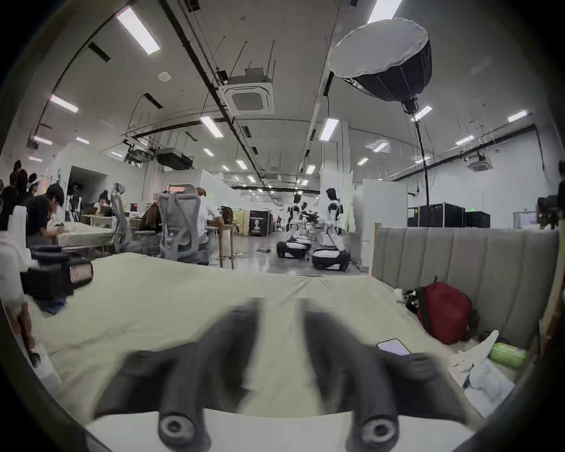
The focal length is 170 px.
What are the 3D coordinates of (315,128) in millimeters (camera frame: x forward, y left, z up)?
(5950, -1332, 3947)

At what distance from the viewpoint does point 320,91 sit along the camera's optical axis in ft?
10.720

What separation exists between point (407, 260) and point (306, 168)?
7488mm

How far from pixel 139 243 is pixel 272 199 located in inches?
267.46

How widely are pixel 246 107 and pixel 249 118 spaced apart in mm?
3304

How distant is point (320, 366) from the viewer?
297 millimetres

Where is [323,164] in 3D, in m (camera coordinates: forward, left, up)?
(5.976, -1.556, 2.341)

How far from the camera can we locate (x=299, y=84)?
3716 mm

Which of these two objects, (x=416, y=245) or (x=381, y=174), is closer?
(x=416, y=245)

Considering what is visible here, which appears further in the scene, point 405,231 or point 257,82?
point 257,82

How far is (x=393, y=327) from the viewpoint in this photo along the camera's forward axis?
0.419 metres

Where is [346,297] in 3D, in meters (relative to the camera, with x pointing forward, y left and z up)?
(0.699, -0.296, -0.334)

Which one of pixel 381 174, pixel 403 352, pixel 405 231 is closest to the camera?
pixel 403 352

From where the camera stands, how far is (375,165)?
6495 millimetres

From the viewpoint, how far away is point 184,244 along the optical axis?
138.0cm

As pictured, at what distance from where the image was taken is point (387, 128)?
5155 mm

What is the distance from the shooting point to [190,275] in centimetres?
84.0

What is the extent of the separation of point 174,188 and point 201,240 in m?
0.571

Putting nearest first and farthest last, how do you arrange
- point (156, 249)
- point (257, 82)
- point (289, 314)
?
point (289, 314), point (156, 249), point (257, 82)

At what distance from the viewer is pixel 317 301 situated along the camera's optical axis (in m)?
0.670

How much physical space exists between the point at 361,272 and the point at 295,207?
201.0cm

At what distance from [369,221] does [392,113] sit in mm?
4639

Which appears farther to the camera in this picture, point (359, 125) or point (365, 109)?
point (359, 125)
